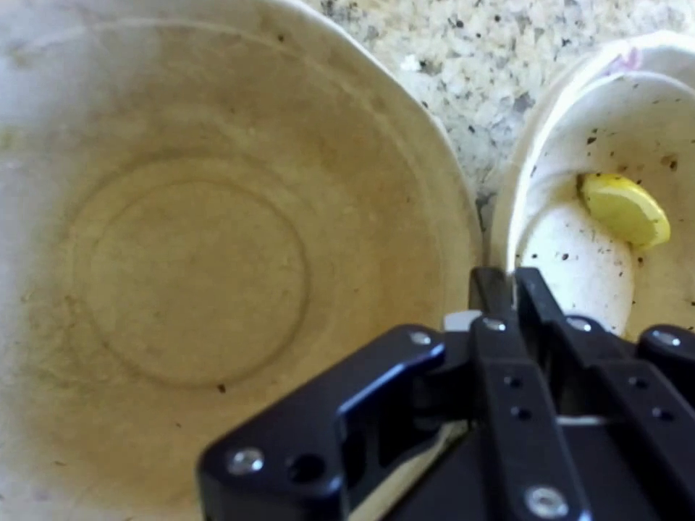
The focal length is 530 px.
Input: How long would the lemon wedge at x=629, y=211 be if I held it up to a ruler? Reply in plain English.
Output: I'd put the lemon wedge at x=629, y=211 at 0.055 m.
